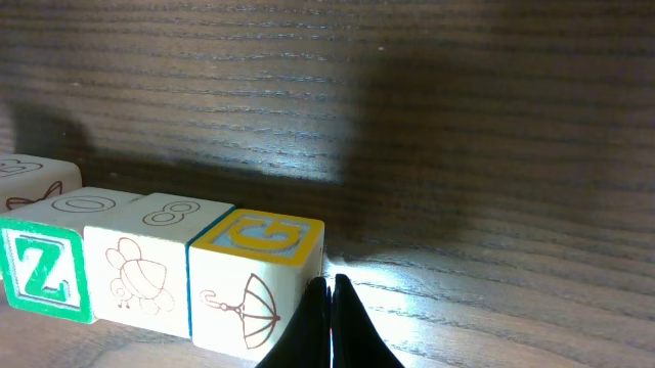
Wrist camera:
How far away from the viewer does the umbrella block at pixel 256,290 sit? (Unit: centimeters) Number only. 8.1
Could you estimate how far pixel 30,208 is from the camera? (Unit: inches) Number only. 3.8
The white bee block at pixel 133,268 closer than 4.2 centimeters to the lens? No.
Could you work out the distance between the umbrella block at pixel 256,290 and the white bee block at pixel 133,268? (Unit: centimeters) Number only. 3.4
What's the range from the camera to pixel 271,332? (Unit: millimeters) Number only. 83
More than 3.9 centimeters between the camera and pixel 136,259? Yes.
